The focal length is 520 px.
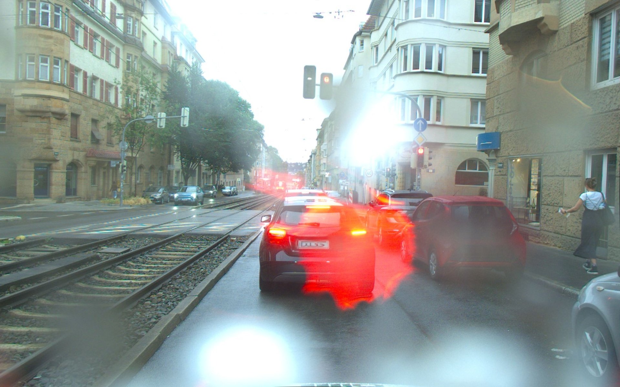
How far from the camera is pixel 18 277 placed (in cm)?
839

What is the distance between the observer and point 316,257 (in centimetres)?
753

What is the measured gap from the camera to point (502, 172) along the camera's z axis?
702 inches

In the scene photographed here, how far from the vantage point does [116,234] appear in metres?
15.7

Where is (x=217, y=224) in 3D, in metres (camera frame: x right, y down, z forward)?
(-4.04, 1.35, 21.68)

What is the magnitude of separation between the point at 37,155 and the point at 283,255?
104ft

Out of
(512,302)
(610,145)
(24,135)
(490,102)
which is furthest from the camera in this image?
(24,135)

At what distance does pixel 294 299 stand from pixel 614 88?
29.0 feet

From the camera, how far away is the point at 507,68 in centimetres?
1776

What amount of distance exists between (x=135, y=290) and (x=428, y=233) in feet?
17.4

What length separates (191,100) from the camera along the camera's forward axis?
56.1m

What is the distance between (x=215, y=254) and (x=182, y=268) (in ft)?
9.21

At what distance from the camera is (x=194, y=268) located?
34.3ft

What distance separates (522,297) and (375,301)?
2.32m

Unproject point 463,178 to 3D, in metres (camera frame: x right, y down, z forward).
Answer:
(10.99, -0.86, 38.67)

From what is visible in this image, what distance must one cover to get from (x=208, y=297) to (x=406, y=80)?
29277 mm

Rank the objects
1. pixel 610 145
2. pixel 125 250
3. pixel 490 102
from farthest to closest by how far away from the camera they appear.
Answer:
pixel 490 102 → pixel 125 250 → pixel 610 145

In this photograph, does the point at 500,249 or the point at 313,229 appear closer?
the point at 313,229

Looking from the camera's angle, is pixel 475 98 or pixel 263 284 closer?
pixel 263 284

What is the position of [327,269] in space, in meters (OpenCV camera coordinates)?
(0.18, 1.08, 7.47)

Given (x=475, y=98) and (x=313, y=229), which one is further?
(x=475, y=98)

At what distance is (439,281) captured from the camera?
9.04 meters

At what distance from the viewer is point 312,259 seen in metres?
7.48
